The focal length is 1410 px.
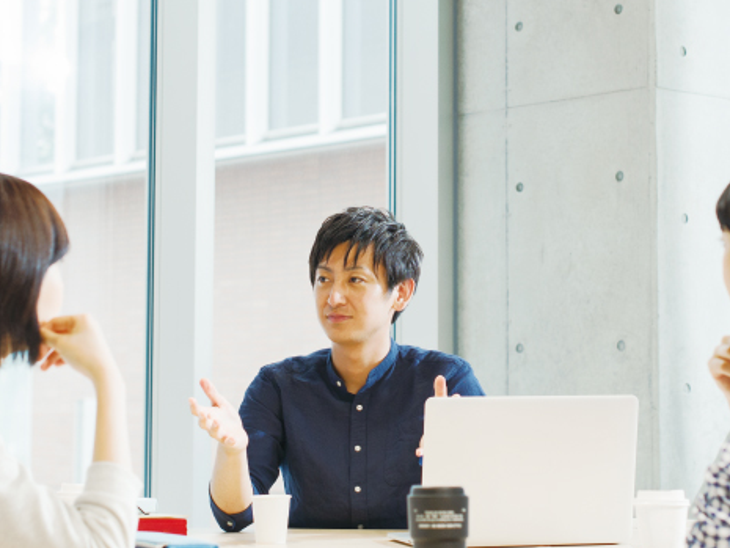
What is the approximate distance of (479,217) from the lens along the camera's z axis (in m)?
4.46

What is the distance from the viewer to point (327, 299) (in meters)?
3.10

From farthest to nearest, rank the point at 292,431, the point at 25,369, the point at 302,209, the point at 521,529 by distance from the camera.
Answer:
the point at 302,209 → the point at 25,369 → the point at 292,431 → the point at 521,529

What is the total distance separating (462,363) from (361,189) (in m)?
1.67

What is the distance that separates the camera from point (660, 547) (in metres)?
2.24

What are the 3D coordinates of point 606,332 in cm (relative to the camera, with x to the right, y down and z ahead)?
(70, 17, 409)

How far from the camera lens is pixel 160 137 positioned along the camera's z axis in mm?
4019

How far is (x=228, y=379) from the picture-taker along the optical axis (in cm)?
423

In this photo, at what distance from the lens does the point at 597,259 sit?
4.13m

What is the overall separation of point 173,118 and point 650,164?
4.47 feet

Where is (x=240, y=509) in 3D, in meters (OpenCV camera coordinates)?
(-0.25, 0.47, 2.84)

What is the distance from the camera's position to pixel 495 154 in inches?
174

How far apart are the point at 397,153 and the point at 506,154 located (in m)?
0.39

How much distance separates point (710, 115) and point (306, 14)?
1479 mm

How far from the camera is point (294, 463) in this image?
313cm

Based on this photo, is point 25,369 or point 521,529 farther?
point 25,369

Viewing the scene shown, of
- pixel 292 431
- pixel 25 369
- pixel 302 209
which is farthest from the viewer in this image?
pixel 302 209

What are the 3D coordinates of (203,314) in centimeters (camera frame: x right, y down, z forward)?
(-45, 11, 397)

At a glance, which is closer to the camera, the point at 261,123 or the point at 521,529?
the point at 521,529

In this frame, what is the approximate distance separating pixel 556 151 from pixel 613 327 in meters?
0.56

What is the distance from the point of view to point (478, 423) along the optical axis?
7.44 ft

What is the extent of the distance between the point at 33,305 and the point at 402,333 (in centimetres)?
272
